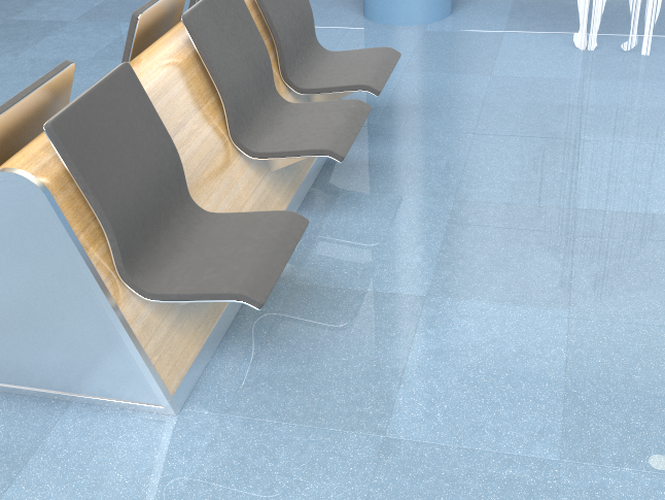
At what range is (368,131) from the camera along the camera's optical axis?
449 centimetres

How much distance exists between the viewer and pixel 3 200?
2.49m

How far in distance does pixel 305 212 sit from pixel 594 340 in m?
1.36

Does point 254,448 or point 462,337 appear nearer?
point 254,448

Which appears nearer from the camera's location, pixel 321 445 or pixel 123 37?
pixel 321 445

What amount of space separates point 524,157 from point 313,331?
5.19ft

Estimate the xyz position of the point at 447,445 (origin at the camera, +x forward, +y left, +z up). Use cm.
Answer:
(257, -33, -55)

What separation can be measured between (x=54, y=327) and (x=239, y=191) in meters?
0.97

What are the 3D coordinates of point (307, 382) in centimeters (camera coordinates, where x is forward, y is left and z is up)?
(285, 8, -42)

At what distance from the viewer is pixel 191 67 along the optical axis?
3.29 m

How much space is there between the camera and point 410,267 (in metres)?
3.40

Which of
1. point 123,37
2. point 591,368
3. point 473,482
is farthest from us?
point 123,37

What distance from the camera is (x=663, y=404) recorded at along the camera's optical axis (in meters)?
2.68

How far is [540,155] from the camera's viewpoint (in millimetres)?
4161

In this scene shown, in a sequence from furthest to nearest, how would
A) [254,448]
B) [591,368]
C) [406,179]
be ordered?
[406,179] → [591,368] → [254,448]

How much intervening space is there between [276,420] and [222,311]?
1.80 ft

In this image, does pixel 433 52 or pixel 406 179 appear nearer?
pixel 406 179

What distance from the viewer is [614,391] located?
2.74 m

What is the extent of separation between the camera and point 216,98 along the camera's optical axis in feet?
11.2

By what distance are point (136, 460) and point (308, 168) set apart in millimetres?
1788

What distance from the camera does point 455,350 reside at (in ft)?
9.69

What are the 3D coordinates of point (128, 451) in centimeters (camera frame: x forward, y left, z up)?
(262, 59, -58)

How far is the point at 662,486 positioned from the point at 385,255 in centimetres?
141
